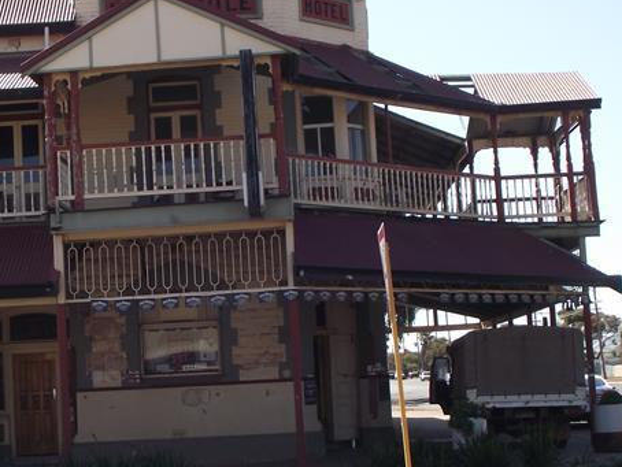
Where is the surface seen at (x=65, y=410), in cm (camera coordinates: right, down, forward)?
(-362, 261, 1767)

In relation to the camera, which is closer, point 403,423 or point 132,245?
point 403,423

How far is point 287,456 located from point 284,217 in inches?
183

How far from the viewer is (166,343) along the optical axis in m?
20.7

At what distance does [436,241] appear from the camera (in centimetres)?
2056

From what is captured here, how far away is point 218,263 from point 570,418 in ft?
23.0

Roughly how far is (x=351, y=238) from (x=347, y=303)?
3.55 metres

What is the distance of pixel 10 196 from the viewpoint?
824 inches

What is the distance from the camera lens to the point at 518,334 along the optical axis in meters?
20.7

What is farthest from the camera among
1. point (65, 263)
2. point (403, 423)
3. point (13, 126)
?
point (13, 126)

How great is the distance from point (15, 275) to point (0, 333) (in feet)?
12.6

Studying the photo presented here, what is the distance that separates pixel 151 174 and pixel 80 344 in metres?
3.16

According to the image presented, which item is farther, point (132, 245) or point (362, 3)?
point (362, 3)

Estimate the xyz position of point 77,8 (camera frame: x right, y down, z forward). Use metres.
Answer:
(-4.25, -4.10, 21.96)

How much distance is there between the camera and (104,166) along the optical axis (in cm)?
1833

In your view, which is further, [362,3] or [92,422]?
[362,3]

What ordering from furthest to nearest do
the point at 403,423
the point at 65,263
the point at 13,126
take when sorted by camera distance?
1. the point at 13,126
2. the point at 65,263
3. the point at 403,423

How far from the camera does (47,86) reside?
18.5 m

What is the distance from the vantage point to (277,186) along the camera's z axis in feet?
60.4

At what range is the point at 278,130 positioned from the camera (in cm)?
1765

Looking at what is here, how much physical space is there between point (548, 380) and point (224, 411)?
5.47 meters

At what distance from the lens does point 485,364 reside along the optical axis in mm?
20542

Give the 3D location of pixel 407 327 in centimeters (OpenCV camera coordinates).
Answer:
(195, 191, 2478)
